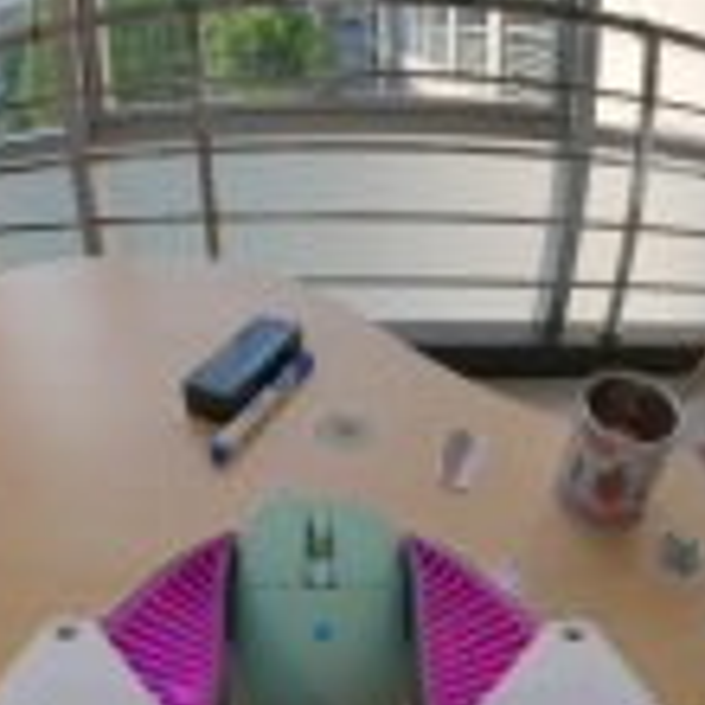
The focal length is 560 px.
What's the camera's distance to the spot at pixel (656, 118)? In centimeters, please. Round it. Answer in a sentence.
The z-distance from the camera to the spot at pixel (656, 118) is 145cm.
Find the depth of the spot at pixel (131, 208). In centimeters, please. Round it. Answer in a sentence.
From the viewpoint of this photo, the spot at pixel (131, 208) is 164cm away.
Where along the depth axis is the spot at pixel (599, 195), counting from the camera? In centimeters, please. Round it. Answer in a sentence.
By my estimate, the spot at pixel (599, 195) is 159cm from the camera.
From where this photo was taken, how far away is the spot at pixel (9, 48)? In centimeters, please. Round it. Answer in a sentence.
From where the picture was taken, the spot at pixel (9, 48) is about 128cm away.
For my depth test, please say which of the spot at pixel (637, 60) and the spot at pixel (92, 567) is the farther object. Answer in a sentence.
Of the spot at pixel (637, 60) and the spot at pixel (92, 567), the more remote from the camera is the spot at pixel (637, 60).
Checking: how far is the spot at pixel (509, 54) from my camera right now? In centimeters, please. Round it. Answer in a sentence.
The spot at pixel (509, 54) sits 140cm from the camera.
